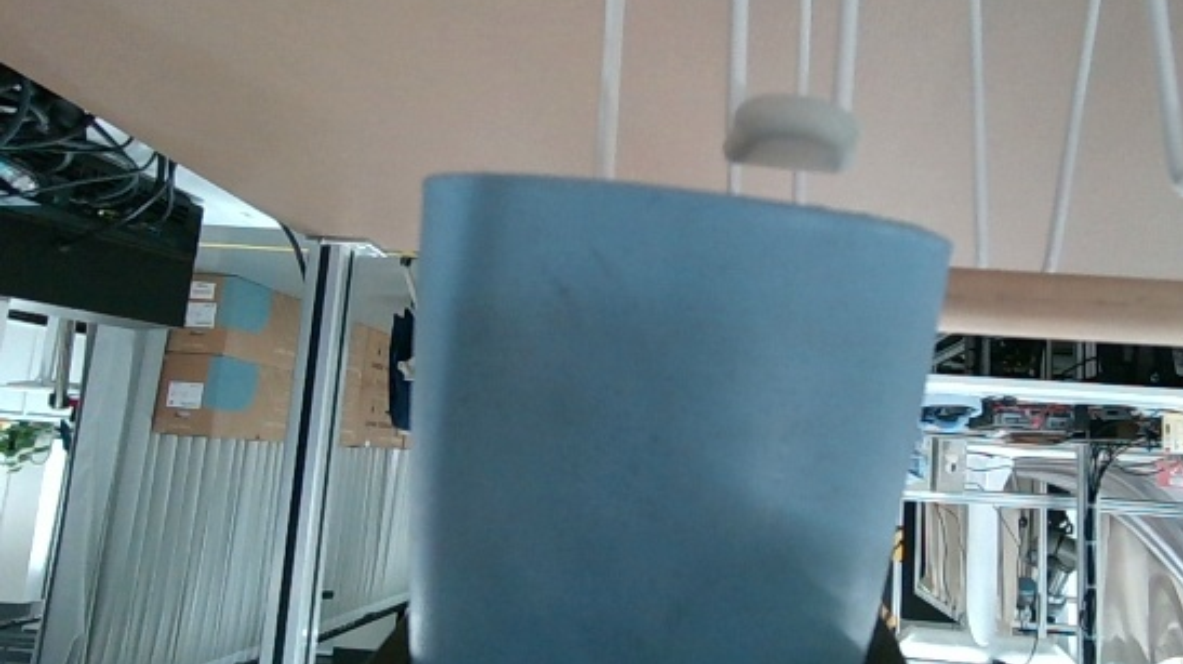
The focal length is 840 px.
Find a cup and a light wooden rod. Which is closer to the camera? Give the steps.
Cup: pixel (660, 528), depth ≈ 11.2 cm
Light wooden rod: pixel (1155, 308), depth ≈ 16.7 cm
Depths: 11.2 < 16.7
Closer to the camera: cup
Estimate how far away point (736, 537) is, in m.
0.113
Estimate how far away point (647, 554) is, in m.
0.112
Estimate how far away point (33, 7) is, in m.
0.424
